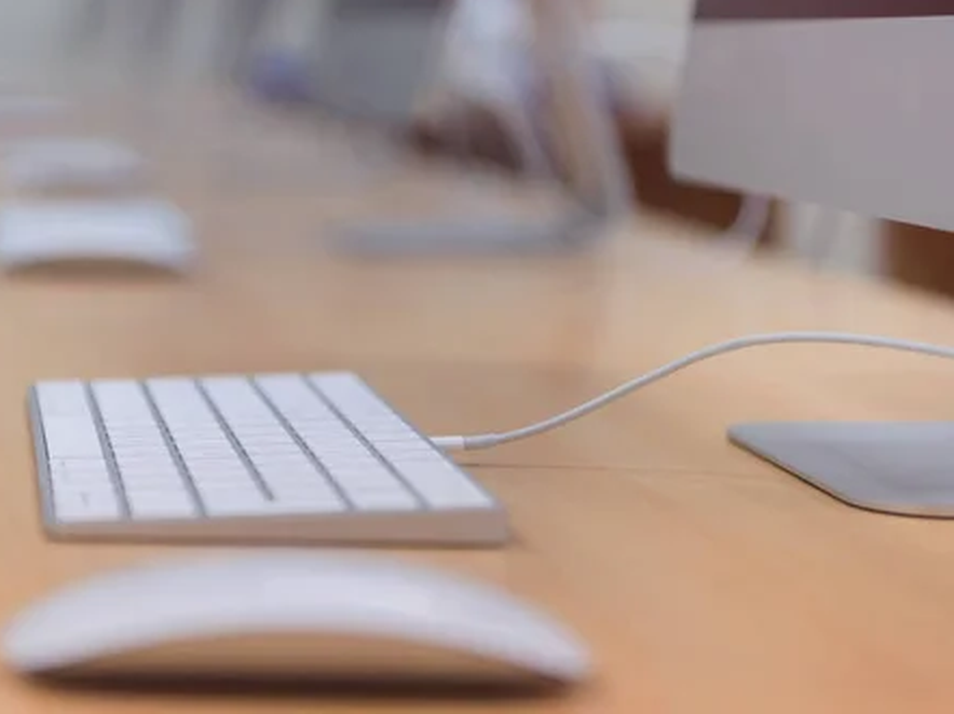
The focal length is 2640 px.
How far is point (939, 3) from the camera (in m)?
0.70
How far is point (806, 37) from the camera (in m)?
0.78
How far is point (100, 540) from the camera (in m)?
0.63
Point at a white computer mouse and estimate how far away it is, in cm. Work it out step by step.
Location: (290, 626)
Edges: (14, 622), (583, 648)
Apparent span = √((583 - 14)² + (648 - 622)²) = 570 px
Actual span ≈ 11.6 cm
Depth = focal length × actual span / apparent span = 2640 × 11.6 / 570 = 53.7 cm
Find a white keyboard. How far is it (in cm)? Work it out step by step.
Location: (247, 464)
Edges: (35, 443), (501, 507)
Apparent span = √((501 - 35)² + (507 - 443)²) = 470 px
Actual span ≈ 11.9 cm
Depth = focal length × actual span / apparent span = 2640 × 11.9 / 470 = 66.8 cm
